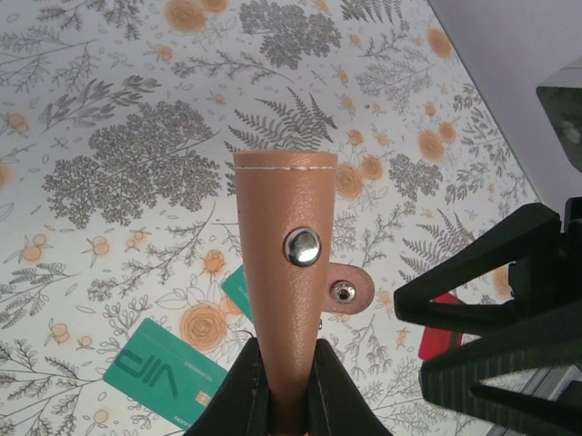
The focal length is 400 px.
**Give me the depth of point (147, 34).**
36.9 centimetres

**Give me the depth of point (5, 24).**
31.5 centimetres

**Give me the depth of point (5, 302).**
27.2 centimetres

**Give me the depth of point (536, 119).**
60.5 centimetres

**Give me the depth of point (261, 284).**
7.1 centimetres

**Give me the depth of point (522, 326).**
12.9 centimetres

